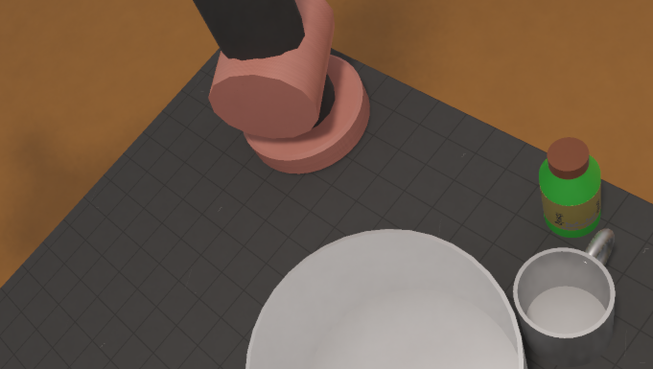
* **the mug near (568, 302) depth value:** 59cm.
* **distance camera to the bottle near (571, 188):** 55cm.
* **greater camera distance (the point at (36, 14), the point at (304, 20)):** The point at (36, 14).
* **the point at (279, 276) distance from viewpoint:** 69cm.
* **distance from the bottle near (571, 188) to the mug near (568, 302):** 10cm.
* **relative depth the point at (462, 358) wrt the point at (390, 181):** -11cm.
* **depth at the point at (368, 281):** 62cm.
